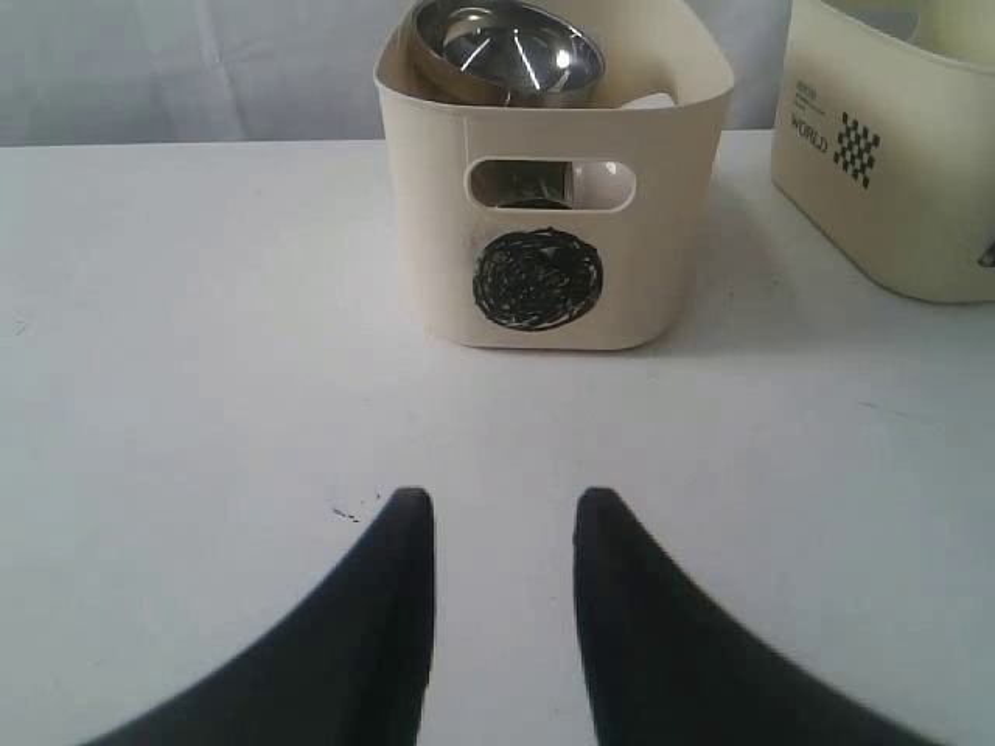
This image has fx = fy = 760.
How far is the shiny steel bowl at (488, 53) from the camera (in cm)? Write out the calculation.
Physical span: about 12.1 cm
Edge pixels: (409, 48), (602, 57)
Span in pixels = sqrt((602 - 409)^2 + (57 - 48)^2) = 193 px
Depth = focal length * physical span / span in pixels = 760 * 12.1 / 193 = 47.6 cm
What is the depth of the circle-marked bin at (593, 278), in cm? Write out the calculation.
Physical span: about 15.5 cm
Edge pixels: (392, 174), (709, 174)
Span in pixels = 709 - 392 = 317 px
Depth = focal length * physical span / span in pixels = 760 * 15.5 / 317 = 37.2 cm
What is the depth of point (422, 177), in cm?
36.4
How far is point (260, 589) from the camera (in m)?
0.301
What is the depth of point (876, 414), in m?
0.391
